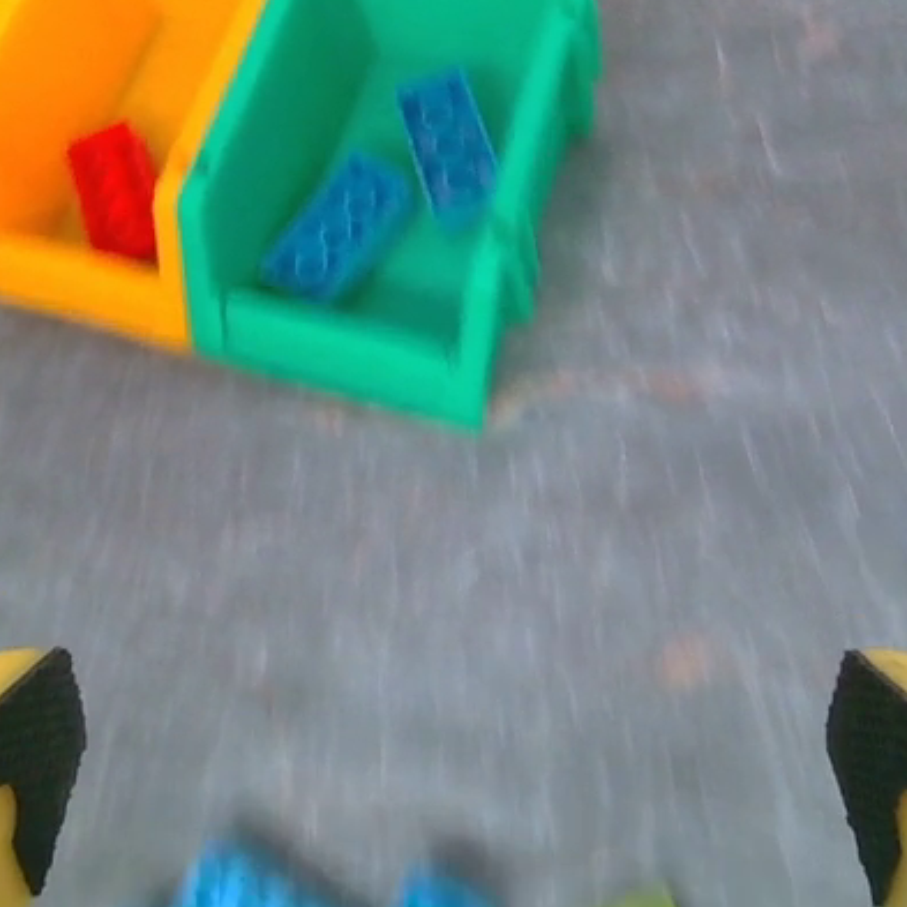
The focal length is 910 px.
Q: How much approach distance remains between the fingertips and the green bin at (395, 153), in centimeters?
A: 33.2cm.
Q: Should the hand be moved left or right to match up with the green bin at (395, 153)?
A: Left.
